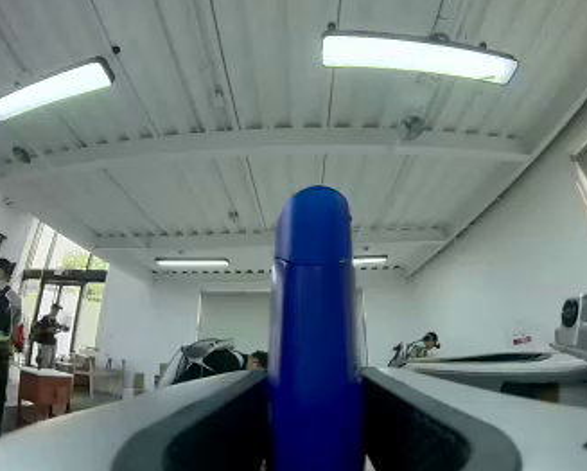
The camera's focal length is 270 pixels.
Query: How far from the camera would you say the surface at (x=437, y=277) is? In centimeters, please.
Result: roughly 425.0cm
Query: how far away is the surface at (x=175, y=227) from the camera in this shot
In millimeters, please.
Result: roughly 3714mm
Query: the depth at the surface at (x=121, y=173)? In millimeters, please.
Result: roughly 2582mm
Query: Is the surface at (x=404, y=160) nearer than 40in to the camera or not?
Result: no
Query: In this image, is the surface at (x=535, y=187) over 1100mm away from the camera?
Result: yes
